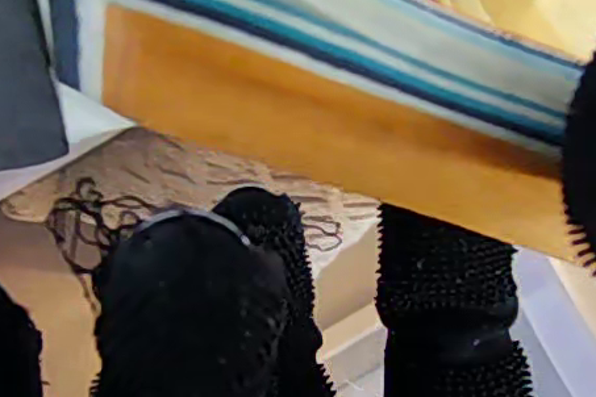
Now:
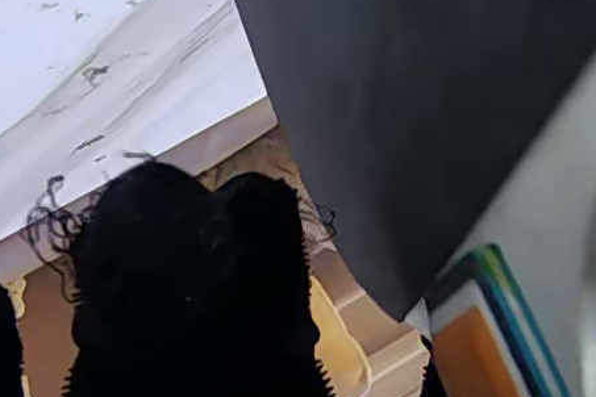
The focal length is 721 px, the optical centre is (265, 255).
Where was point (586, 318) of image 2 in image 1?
moved
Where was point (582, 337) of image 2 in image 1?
moved
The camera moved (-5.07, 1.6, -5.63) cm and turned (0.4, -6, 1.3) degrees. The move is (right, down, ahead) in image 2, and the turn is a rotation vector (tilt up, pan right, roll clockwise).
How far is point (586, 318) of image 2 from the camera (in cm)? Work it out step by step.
Same point in image 1: it moved, so can't triangulate
Depth ≈ 7.3 cm
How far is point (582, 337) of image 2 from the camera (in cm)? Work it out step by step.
Same point in image 1: it moved, so can't triangulate
Depth ≈ 7.4 cm
